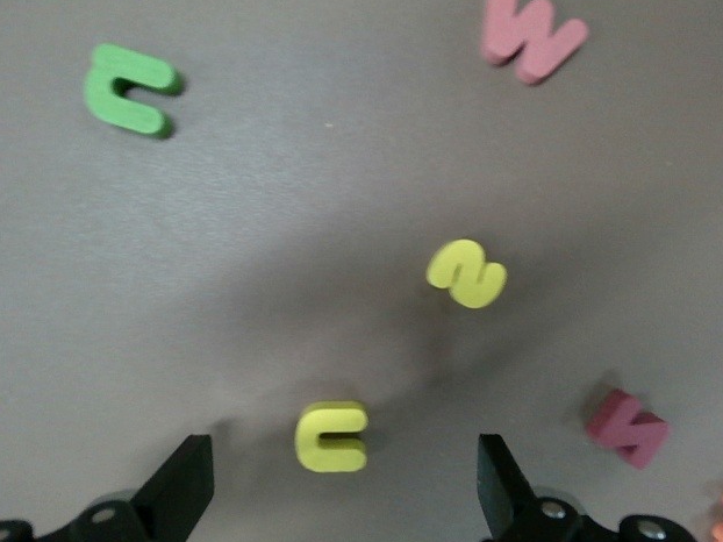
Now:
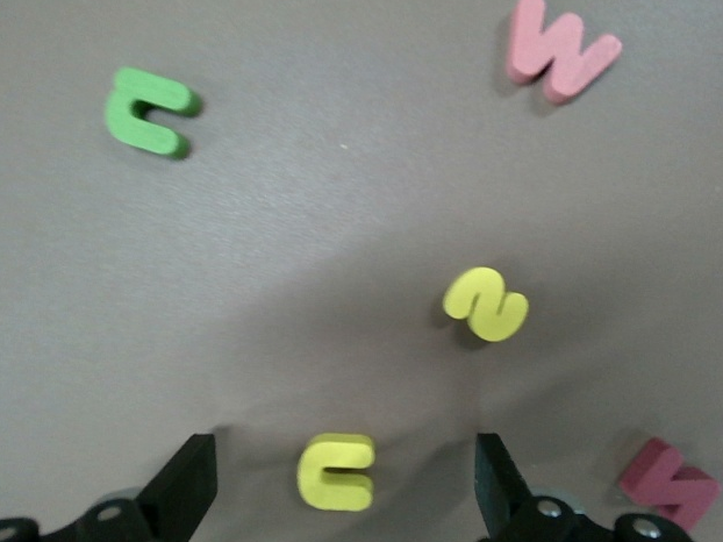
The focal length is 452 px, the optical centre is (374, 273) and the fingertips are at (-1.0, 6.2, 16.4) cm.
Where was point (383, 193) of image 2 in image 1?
[367, 171]
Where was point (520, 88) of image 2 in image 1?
[494, 69]
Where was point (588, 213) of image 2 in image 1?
[558, 187]
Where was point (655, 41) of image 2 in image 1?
[618, 22]
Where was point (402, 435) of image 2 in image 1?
[393, 397]
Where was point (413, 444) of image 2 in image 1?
[402, 405]
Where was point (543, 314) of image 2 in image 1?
[518, 282]
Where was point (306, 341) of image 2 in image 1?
[297, 314]
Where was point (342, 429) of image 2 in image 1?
[335, 397]
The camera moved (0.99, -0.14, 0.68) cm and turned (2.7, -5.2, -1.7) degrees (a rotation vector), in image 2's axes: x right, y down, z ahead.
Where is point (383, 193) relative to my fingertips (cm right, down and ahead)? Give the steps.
Match in image 1: (367, 171)
Lens distortion: small
Without the rotation = (367, 171) rotated by (-2.7, 5.2, 1.7) degrees = (411, 193)
Parallax in x = 411 - 383 = 28 px
Pixels from centre = 411 - 374 = 37 px
Depth = (focal length * move right - pixels from centre * move ahead) / parallax = (452 * 0.99 - 37 * 0.68) / 28 = (447.48 - 25.16) / 28 = 422.32 / 28 = 15.1 cm
Right of the camera = (x - centre x) * depth / focal length = (383 - 374) * 15.1 / 452 = 0.3 cm
Down from the camera = (y - centre y) * depth / focal length = (193 - 273) * 15.1 / 452 = -2.7 cm
From the fingertips = (right, down, depth) - fingertips = (0.3, -2.7, 15.1) - (-1.0, 6.2, 16.4) = (1.3, -8.9, -1.3) cm
Between the fingers? no
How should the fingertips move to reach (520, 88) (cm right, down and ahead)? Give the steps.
Match in image 1: (494, 69)
Lens distortion: small
Without the rotation = (494, 69) rotated by (-2.7, 5.2, 1.7) degrees = (542, 93)
Parallax in x = 542 - 520 = 22 px
Pixels from centre = 542 - 374 = 168 px
Depth = (focal length * move right - pixels from centre * move ahead) / parallax = (452 * 0.99 - 168 * 0.68) / 22 = (447.48 - 114.24) / 22 = 333.24 / 22 = 15.1 cm
Right of the camera = (x - centre x) * depth / focal length = (520 - 374) * 15.1 / 452 = 4.9 cm
Down from the camera = (y - centre y) * depth / focal length = (88 - 273) * 15.1 / 452 = -6.2 cm
From the fingertips = (right, down, depth) - fingertips = (4.9, -6.2, 15.1) - (-1.0, 6.2, 16.4) = (5.9, -12.4, -1.3) cm
Between the fingers? no
